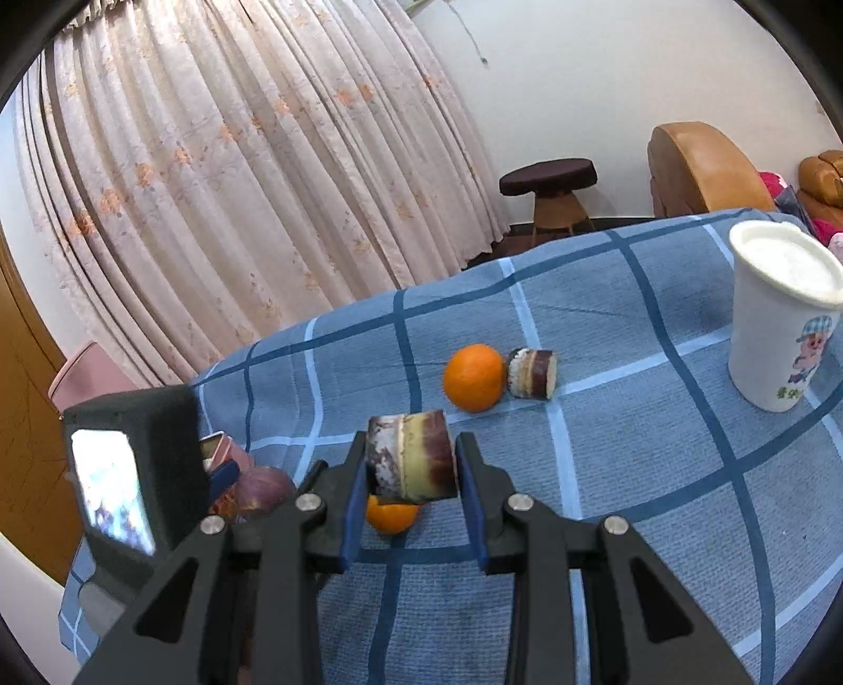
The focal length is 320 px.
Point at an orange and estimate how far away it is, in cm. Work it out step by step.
Pixel: (475, 372)
Edges: (452, 402), (499, 354)
Size in pixels = sqrt((499 - 452)**2 + (402 - 354)**2) = 67 px
True size ~ 4.7 cm
Depth = focal length * true size / size in pixels = 320 * 4.7 / 67 = 22.4 cm
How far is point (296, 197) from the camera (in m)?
1.133
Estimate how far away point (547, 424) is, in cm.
20.1
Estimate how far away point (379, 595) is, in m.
0.154
